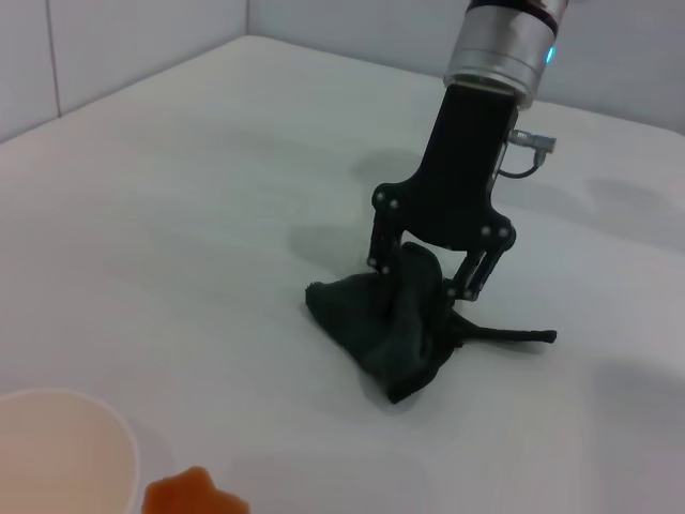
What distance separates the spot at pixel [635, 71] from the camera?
80.0 centimetres
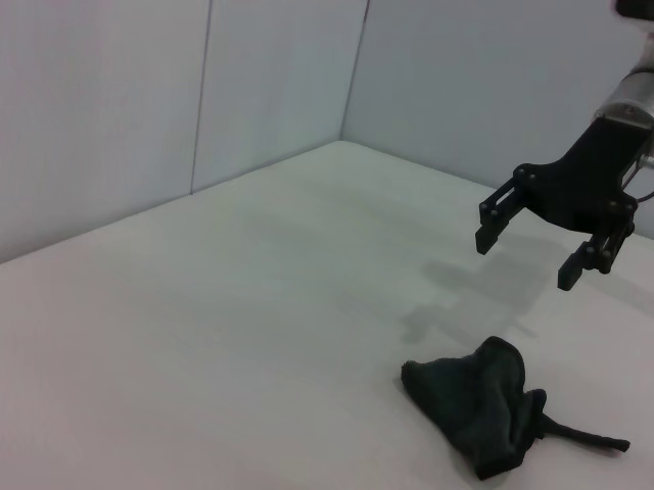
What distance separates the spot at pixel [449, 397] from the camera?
43.6 centimetres
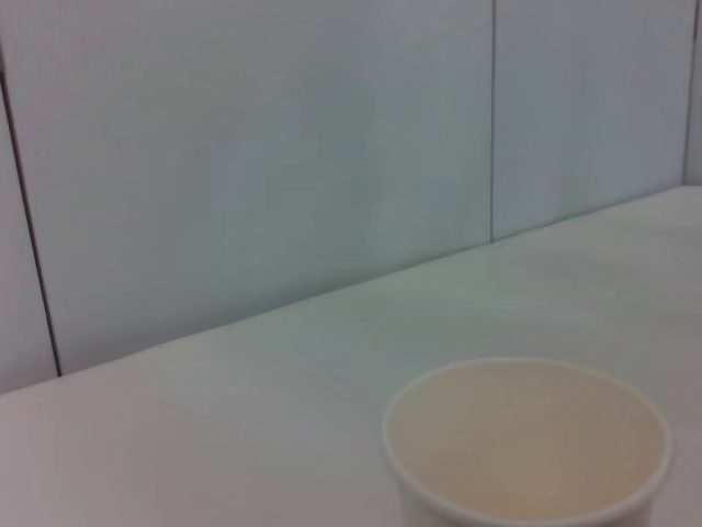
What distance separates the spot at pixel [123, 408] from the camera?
36.4 centimetres
